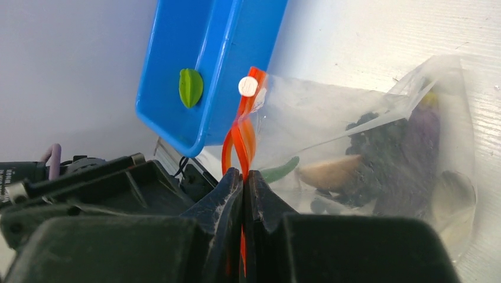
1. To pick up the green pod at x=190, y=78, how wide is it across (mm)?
Approximately 56 mm.
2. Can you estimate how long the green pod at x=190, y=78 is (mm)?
Maybe 91 mm.
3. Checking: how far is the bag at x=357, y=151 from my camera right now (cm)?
It's 34.8 cm away.
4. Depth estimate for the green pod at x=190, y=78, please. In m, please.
Looks like 0.595 m.
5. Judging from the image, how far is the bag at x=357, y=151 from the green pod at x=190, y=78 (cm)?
I get 41.0 cm.
